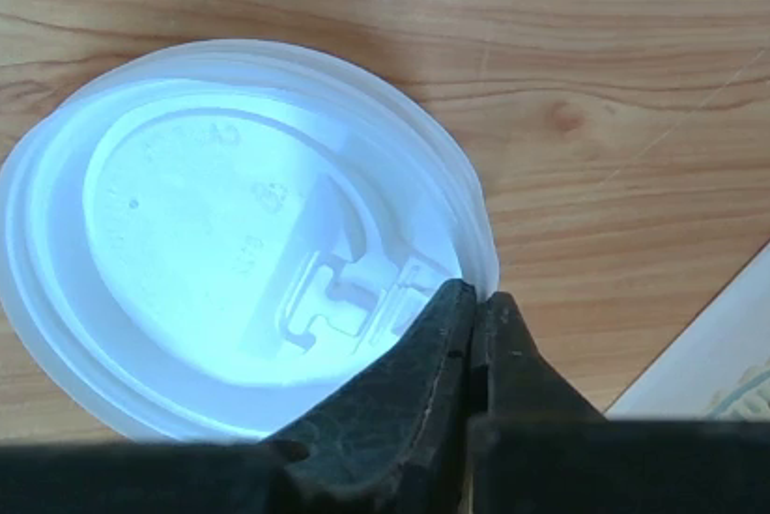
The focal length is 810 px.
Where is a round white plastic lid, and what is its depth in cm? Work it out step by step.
Pixel: (238, 217)
Opposite edges: (34, 354), (415, 105)
Size in the image = sqrt((415 - 34)**2 + (354 - 105)**2) = 455 px
Real size ~ 9.2 cm
Distance = focal length * real size / size in the image = 810 * 9.2 / 455 = 16.4 cm
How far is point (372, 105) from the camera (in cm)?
15.5
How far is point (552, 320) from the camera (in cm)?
22.5
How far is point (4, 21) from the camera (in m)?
0.145
